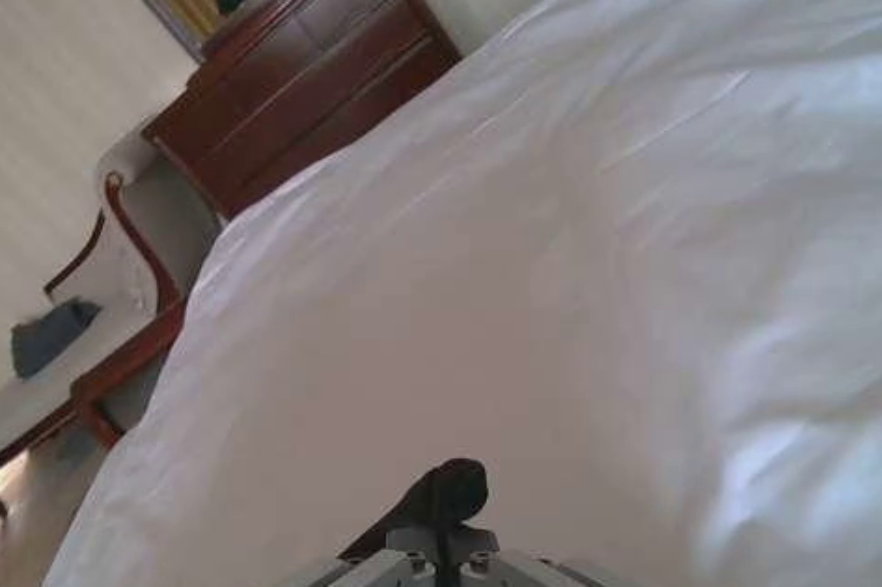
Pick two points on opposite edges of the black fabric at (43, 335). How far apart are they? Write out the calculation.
Actual span ≈ 43.3 cm
Edge pixels: (14, 359), (86, 302)
Apparent span = √((86 − 14)² + (359 − 302)²) = 92 px
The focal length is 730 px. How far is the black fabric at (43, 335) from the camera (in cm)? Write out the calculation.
Depth = focal length × actual span ÷ apparent span = 730 × 43.3 ÷ 92 = 343.6 cm
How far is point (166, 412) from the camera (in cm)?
97.0
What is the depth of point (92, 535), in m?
0.83
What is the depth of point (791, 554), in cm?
31.3
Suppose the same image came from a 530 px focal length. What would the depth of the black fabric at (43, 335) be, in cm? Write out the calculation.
Depth = focal length × actual span ÷ apparent span = 530 × 43.3 ÷ 92 = 249.4 cm
